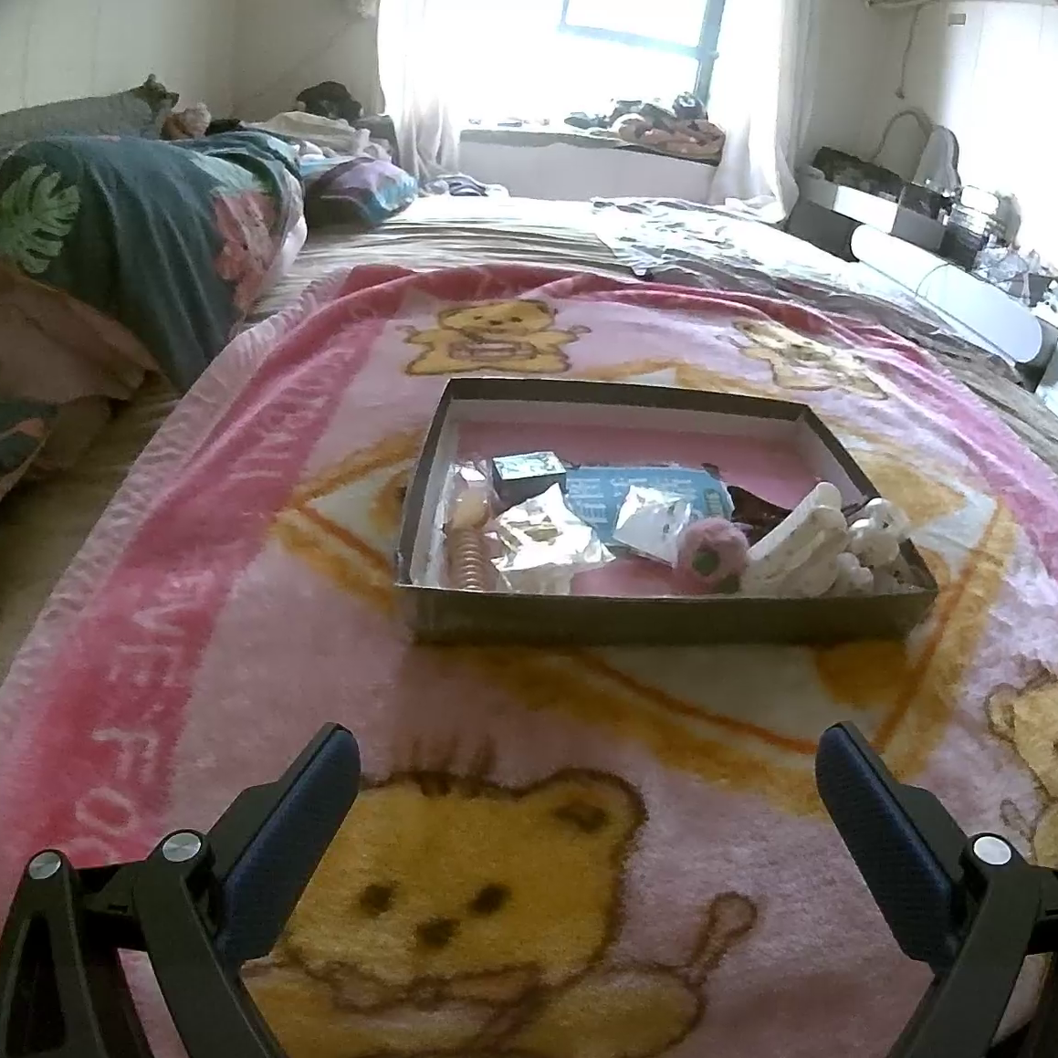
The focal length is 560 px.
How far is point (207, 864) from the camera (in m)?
0.061
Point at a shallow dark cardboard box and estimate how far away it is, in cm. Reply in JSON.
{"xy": [440, 615], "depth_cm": 25.8}
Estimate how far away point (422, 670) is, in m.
0.259
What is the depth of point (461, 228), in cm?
101.5
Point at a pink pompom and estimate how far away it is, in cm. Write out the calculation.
Pixel: (714, 549)
Edges: (676, 555), (748, 555)
Span in pixels = 748 − 676 = 72 px
Real span ≈ 4.0 cm
Depth = focal length × real span ÷ span in pixels = 560 × 4.0 ÷ 72 = 31.1 cm
